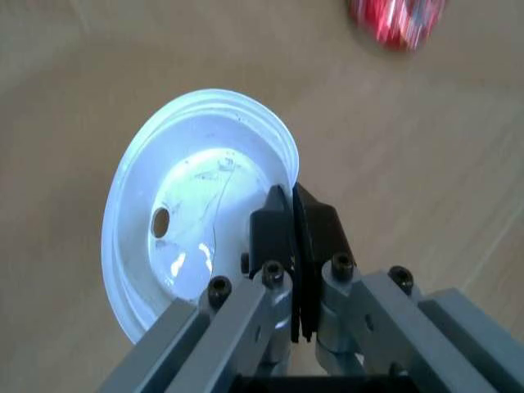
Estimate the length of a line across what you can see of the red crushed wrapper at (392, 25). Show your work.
Actual span ~ 6.3 cm
Edges: (355, 25), (435, 25)
Span in the image = 435 - 355 = 80 px
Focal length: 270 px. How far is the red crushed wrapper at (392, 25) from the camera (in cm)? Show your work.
Distance from the camera = focal length * actual span / span in the image = 270 * 6.3 / 80 = 21.3 cm
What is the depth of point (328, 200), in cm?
19.3
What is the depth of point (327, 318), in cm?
9.4
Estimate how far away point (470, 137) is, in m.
0.21
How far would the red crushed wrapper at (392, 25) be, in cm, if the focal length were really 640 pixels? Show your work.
Distance from the camera = focal length * actual span / span in the image = 640 * 6.3 / 80 = 50.4 cm
